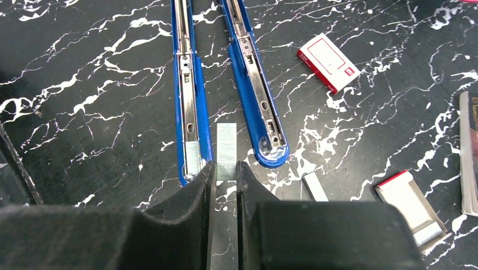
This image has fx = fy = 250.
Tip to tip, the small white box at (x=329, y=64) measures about 6.8 cm.
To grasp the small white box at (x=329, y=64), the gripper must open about 4.2 cm.
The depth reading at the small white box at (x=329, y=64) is 28.5 cm.
